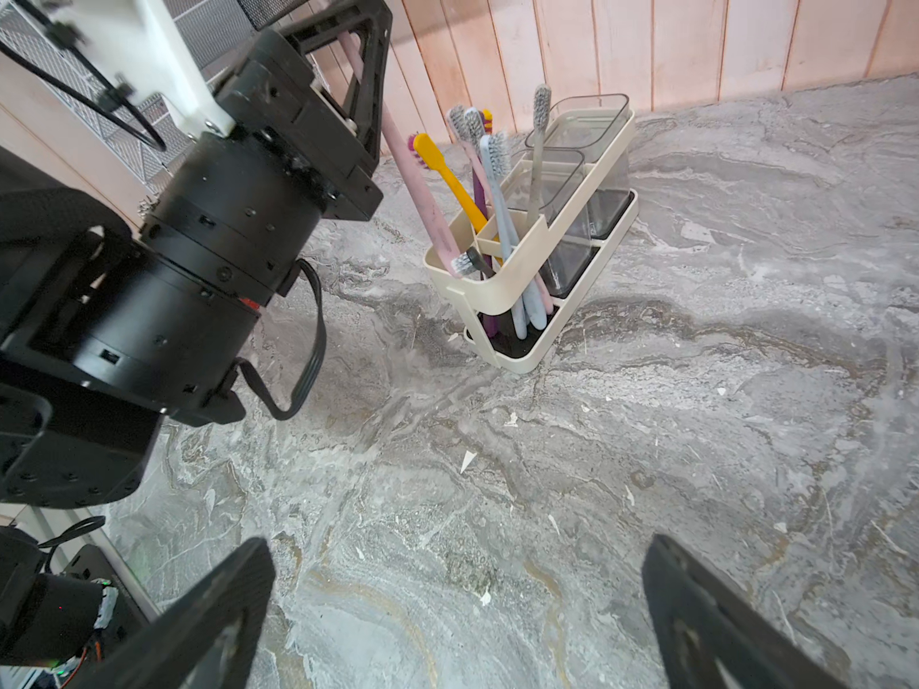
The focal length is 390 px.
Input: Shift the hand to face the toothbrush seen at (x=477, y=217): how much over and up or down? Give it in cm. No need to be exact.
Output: Move 1 cm right and 3 cm up.
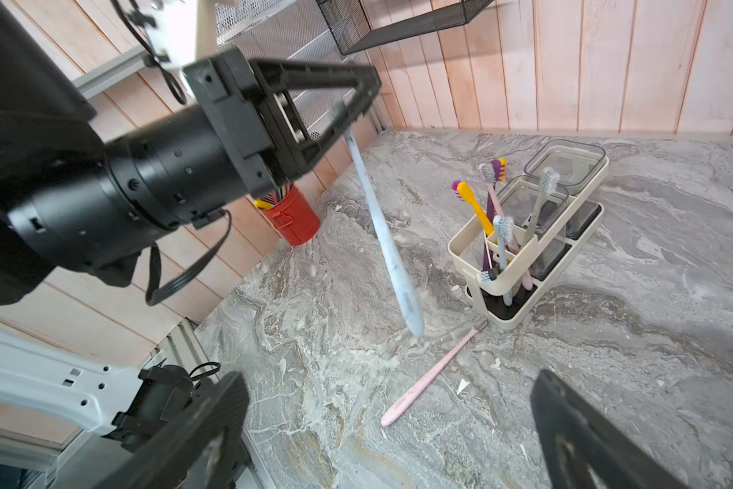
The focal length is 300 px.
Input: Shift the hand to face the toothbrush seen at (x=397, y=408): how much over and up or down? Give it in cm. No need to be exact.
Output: Move 1 cm right and 28 cm down.
